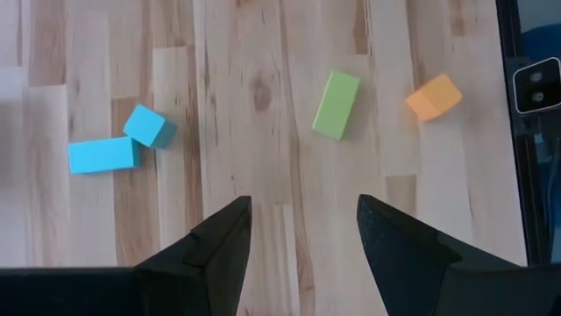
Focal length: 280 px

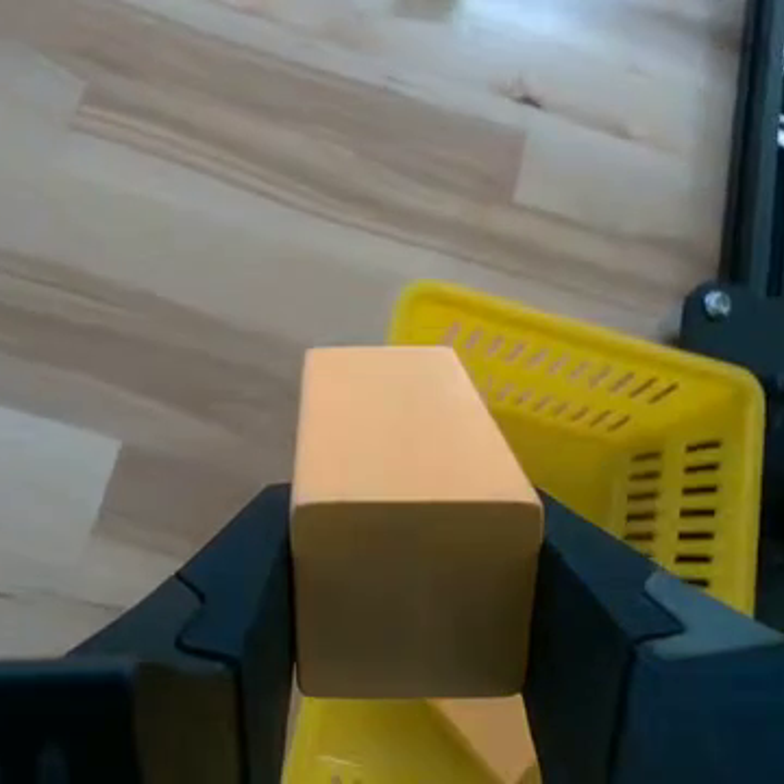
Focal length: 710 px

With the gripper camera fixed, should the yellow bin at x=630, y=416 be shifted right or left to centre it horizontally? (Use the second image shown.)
left

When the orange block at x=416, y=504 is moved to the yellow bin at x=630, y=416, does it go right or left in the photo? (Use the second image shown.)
right

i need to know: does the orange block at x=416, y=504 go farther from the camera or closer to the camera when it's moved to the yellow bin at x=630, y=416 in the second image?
farther

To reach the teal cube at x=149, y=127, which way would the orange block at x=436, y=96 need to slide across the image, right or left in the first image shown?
left

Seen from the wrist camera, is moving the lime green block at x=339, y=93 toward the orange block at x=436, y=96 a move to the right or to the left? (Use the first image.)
right

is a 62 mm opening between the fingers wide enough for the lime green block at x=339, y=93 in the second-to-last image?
yes

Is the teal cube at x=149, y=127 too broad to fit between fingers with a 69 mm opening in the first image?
no

